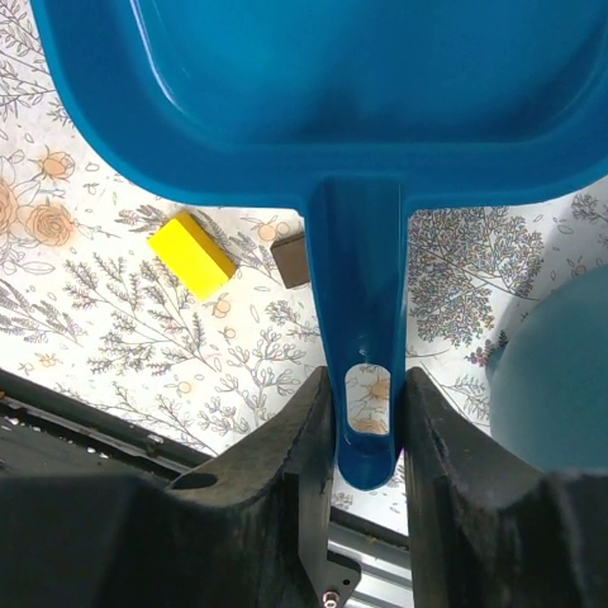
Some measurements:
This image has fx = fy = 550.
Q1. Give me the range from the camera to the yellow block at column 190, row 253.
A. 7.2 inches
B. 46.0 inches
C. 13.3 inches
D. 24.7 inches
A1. C. 13.3 inches

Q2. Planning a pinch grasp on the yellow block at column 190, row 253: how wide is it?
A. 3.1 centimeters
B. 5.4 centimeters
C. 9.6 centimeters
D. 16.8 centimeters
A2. A. 3.1 centimeters

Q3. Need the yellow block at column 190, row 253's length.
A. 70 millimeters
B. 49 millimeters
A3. B. 49 millimeters

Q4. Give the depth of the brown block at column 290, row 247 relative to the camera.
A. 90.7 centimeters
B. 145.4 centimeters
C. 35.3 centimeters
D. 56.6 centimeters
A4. C. 35.3 centimeters

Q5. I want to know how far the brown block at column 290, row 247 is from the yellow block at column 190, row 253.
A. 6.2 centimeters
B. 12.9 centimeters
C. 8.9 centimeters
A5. A. 6.2 centimeters

